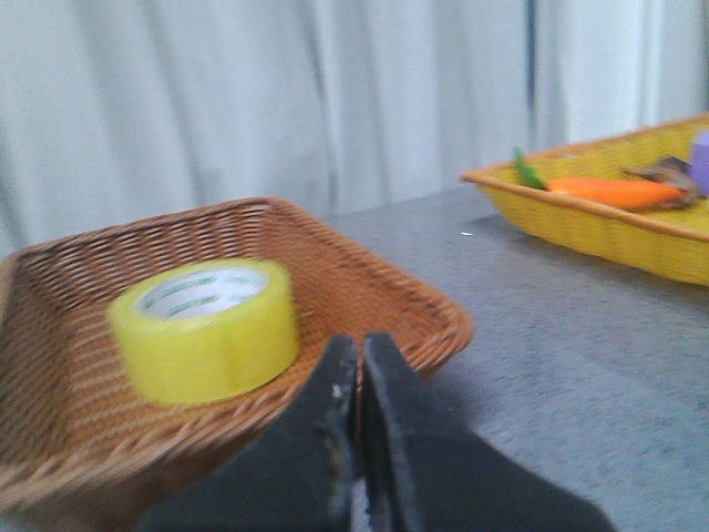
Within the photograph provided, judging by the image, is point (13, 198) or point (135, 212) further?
point (135, 212)

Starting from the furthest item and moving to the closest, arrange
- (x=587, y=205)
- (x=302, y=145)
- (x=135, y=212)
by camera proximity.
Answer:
(x=302, y=145)
(x=135, y=212)
(x=587, y=205)

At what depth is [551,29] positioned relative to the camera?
78.3 centimetres

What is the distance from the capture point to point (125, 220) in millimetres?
586

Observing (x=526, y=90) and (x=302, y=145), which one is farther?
(x=526, y=90)

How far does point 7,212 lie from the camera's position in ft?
1.766

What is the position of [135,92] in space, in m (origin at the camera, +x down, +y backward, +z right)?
(-0.154, -0.560, -0.224)

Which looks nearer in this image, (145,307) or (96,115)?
(145,307)

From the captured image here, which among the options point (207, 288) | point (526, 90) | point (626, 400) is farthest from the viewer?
point (526, 90)

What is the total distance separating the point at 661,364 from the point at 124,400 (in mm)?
332

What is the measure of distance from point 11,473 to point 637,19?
0.947 metres

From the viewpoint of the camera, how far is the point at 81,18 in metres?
0.511

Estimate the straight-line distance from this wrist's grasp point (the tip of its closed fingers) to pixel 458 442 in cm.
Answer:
4.8

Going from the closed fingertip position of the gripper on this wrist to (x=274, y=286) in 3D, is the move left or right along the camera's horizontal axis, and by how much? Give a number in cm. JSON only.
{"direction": "left", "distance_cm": 5.1}

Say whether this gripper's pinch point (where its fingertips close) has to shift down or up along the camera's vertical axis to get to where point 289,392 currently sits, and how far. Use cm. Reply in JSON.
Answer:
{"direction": "down", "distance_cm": 3.0}

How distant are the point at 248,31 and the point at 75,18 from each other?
160mm

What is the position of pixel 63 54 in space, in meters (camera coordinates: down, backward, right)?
(-0.176, -0.513, -0.272)

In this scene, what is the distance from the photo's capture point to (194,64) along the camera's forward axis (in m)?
0.596

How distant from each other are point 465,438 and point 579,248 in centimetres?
45.2

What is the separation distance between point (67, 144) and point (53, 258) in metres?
0.134

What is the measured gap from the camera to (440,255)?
54.5 cm

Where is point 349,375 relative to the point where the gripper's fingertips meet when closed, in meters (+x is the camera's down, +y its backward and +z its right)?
(-0.011, 0.024, -0.001)

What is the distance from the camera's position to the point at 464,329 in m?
0.273

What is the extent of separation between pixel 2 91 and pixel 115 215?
150 millimetres

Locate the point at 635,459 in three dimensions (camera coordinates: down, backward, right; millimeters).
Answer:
(105, -269, 137)

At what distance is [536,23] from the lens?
0.773m

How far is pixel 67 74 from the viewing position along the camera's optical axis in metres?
0.520
